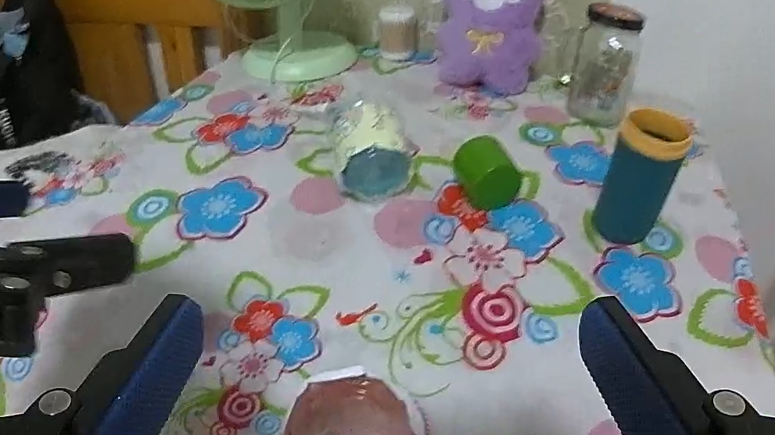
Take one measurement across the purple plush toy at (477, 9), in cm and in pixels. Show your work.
Physical size ≈ 12.1 cm
Edge pixels: (445, 8), (538, 13)
Size in pixels = √((538 - 445)² + (13 - 8)²) = 93 px
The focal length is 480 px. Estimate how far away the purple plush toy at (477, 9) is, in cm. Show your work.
Distance from the camera = focal length × physical size / size in pixels = 480 × 12.1 / 93 = 62.5 cm
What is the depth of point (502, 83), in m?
0.608
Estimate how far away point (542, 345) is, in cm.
29.9
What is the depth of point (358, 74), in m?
0.663
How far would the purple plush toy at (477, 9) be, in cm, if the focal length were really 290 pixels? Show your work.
Distance from the camera = focal length × physical size / size in pixels = 290 × 12.1 / 93 = 37.7 cm
